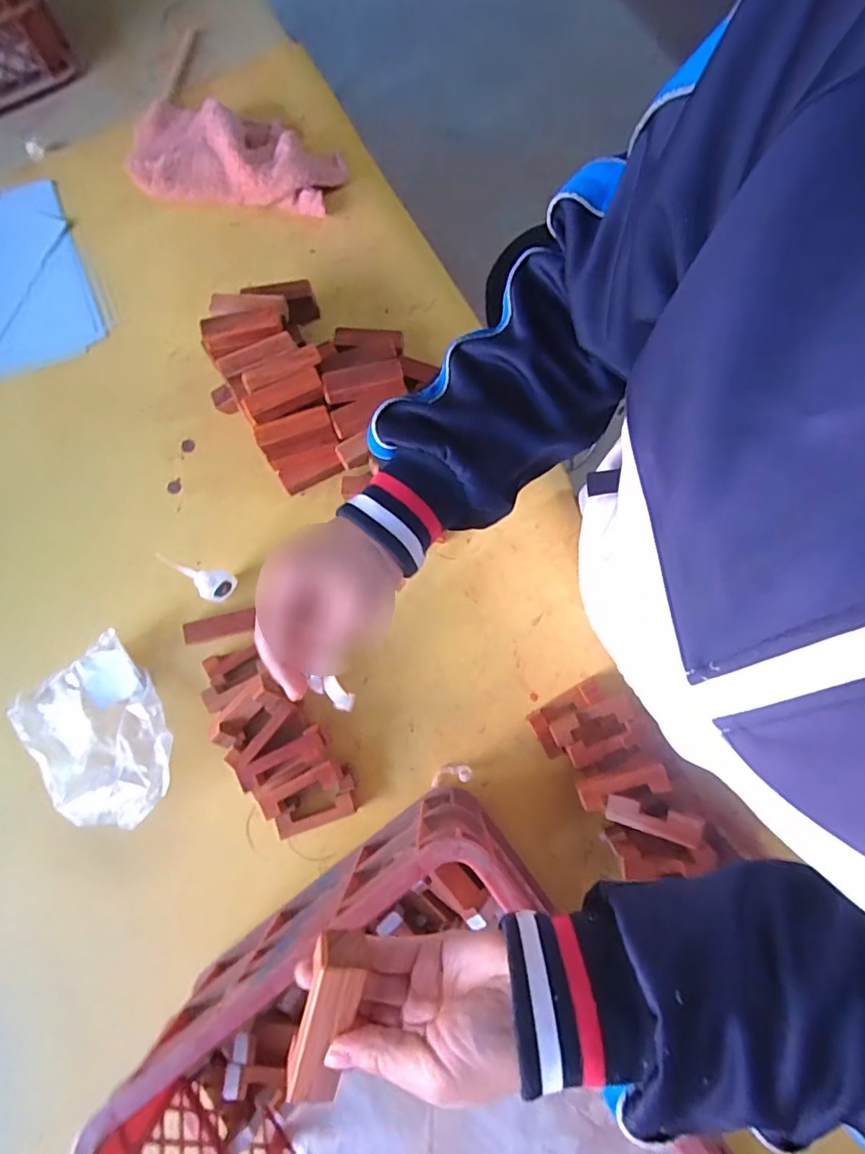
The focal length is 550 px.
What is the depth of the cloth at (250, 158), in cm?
66.1
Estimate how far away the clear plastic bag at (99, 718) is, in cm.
54.6
